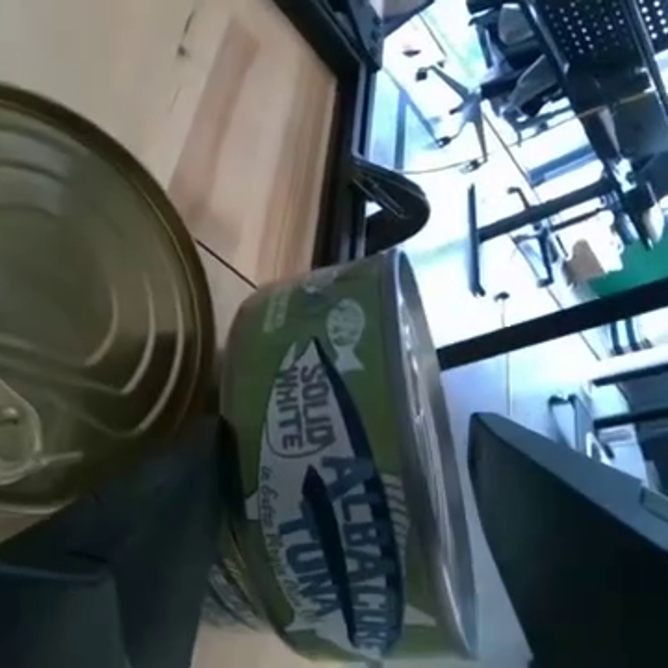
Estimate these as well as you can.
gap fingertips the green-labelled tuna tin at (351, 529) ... 1.6 cm
